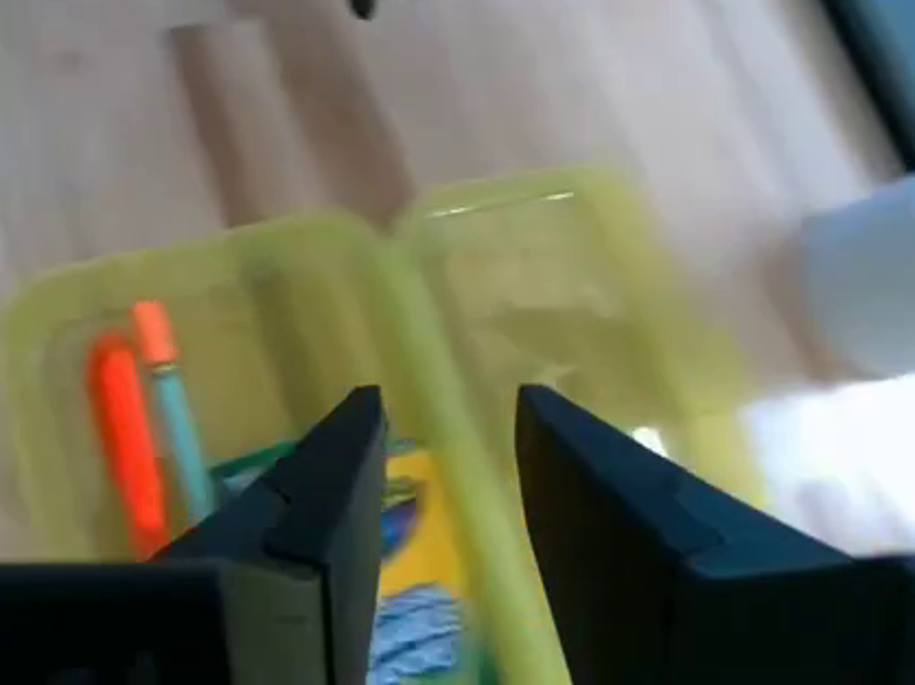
> Which direction, left or right, would the green pencil at pixel (x=174, y=423) travel in this view if relocated farther from the gripper on the same side? Return JSON.
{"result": "left"}
> If this photo were printed on thin paper and viewed from the front, which side would the green pencil at pixel (x=174, y=423) be on, right or left? Return JSON.
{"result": "left"}
